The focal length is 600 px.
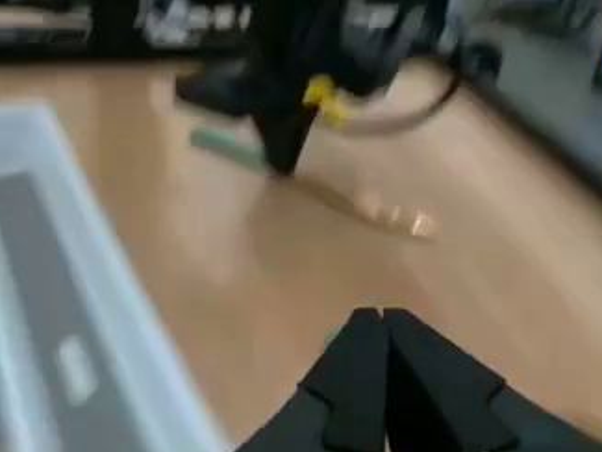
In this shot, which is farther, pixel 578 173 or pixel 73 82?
pixel 73 82

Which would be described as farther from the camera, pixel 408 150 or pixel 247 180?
pixel 408 150

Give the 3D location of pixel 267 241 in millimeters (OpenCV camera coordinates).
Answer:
(-22, 11, 415)

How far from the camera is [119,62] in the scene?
66.5cm

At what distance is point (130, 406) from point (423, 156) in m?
0.347

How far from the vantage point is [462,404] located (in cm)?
7.0

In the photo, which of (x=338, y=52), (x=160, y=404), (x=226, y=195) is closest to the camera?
(x=160, y=404)

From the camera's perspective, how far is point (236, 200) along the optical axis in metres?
0.455

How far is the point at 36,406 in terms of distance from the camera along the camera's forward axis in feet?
0.854

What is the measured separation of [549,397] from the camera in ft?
1.037

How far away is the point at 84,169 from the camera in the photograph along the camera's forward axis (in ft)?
1.574

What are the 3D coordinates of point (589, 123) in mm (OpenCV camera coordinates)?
(1459, -518, 3015)

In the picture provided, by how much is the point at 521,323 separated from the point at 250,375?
0.168 meters

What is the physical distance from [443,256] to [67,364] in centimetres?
24.5

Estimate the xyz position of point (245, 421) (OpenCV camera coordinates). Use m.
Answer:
(-0.027, 0.095, 0.292)

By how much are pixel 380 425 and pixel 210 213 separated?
0.382 meters

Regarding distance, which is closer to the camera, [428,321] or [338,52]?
[428,321]

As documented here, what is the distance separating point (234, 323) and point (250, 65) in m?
0.176

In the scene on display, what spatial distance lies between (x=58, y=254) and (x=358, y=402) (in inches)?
13.55

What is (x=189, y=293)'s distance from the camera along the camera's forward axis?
366 mm

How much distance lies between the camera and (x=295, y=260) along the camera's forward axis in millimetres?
401

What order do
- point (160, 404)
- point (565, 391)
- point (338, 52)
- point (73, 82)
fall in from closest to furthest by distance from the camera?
point (160, 404)
point (565, 391)
point (338, 52)
point (73, 82)

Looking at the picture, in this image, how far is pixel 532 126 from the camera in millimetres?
581
